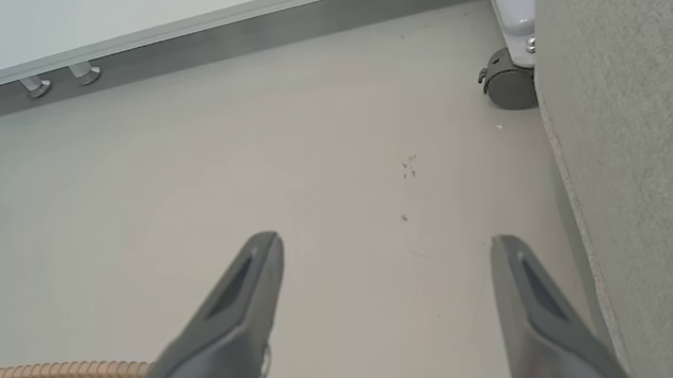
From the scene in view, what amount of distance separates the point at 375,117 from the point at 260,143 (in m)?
0.136

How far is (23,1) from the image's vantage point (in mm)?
656

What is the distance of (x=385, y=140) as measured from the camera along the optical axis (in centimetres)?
54.9

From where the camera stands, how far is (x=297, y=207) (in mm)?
530

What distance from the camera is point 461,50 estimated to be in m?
0.596

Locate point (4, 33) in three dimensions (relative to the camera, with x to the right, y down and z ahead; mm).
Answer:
(-423, -199, 692)

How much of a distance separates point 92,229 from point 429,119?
0.395 meters

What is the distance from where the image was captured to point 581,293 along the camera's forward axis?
0.385 meters

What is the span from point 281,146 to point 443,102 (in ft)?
0.604

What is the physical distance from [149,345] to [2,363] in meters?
0.169

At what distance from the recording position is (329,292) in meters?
0.458

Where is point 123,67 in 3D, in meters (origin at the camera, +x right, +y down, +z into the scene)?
(-0.316, -0.180, 0.803)

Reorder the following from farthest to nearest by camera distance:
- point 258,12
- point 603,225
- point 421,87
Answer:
point 258,12 → point 421,87 → point 603,225

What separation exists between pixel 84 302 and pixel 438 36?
1.596 feet

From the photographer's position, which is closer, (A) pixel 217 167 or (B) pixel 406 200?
(B) pixel 406 200

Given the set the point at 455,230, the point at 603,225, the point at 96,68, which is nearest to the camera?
the point at 603,225

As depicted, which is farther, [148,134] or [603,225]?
[148,134]

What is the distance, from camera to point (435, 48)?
24.14 inches

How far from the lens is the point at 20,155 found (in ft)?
2.435

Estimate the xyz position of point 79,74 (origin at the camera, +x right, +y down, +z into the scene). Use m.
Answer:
(-0.377, -0.169, 0.795)

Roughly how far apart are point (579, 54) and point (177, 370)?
233 millimetres

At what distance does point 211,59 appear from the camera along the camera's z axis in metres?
0.741
